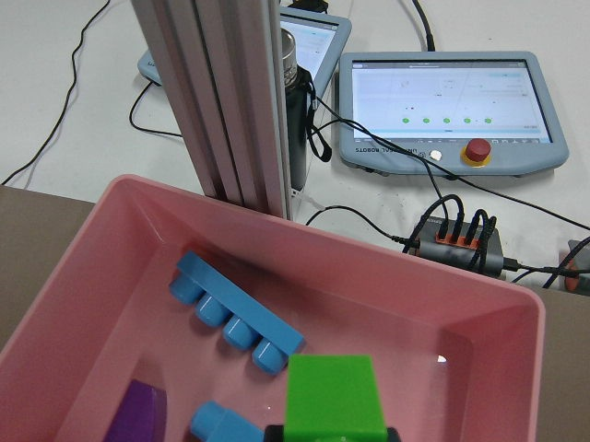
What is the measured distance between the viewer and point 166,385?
0.354 m

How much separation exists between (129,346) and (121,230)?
103 mm

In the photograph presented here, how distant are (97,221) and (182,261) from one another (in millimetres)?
80

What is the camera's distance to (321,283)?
0.379m

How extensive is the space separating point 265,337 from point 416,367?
5.04 inches

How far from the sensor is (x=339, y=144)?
587 millimetres

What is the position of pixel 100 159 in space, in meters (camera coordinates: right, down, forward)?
(-0.284, -0.087, 0.621)

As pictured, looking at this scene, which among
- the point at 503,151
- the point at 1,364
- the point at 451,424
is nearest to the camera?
the point at 1,364

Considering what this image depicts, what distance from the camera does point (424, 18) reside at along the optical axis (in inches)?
28.47

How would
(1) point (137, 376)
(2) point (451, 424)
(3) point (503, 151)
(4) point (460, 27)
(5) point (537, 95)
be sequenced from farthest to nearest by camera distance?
(4) point (460, 27)
(5) point (537, 95)
(3) point (503, 151)
(1) point (137, 376)
(2) point (451, 424)

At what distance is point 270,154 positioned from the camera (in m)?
0.264

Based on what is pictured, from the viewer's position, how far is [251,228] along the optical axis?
0.336 metres

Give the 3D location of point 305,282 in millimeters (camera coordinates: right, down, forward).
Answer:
(9, 57, 388)

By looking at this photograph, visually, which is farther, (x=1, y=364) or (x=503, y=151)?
(x=503, y=151)

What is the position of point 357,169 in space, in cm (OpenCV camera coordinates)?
(8.6, -7.0, 59.7)

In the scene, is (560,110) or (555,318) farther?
(560,110)

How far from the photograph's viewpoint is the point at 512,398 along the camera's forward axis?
0.272m

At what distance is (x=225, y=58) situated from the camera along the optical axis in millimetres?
206

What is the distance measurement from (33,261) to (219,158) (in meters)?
0.263

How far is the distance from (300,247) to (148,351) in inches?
6.41

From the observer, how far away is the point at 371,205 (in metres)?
0.566

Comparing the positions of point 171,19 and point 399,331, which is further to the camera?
point 399,331

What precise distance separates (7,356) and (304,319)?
220mm
